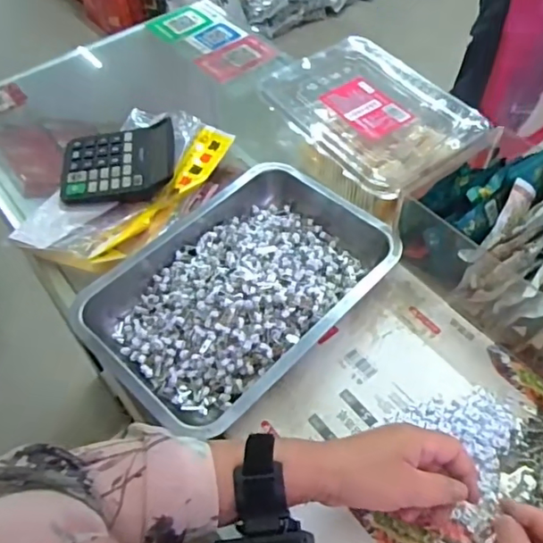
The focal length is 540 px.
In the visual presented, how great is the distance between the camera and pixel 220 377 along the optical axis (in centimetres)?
51.1

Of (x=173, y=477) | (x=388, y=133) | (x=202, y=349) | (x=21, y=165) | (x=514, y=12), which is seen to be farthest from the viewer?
(x=514, y=12)

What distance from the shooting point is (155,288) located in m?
0.583

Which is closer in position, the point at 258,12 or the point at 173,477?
the point at 173,477

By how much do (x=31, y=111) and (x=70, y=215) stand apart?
282 millimetres

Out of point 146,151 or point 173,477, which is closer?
point 173,477

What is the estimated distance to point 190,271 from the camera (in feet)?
1.881

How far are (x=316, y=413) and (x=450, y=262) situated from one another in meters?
0.211

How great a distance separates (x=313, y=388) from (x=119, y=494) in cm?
22.1

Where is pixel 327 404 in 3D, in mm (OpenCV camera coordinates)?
(53, 126, 514)

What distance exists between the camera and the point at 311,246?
1.987 feet

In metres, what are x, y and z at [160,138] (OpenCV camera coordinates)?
(-0.145, -0.173, 0.705)

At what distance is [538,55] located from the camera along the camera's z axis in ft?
4.079

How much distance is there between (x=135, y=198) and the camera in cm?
67.2

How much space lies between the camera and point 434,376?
0.526 m

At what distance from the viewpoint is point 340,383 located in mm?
527

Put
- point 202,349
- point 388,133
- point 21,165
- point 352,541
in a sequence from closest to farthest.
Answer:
point 352,541 → point 202,349 → point 388,133 → point 21,165

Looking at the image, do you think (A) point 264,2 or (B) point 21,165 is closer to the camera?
(B) point 21,165

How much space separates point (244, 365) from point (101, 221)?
26.9cm

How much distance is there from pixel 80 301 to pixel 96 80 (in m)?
0.508

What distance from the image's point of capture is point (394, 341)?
1.811 feet

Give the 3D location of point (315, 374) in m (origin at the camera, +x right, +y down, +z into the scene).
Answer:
(0.044, 0.102, 0.533)

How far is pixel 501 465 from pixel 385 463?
0.138 metres
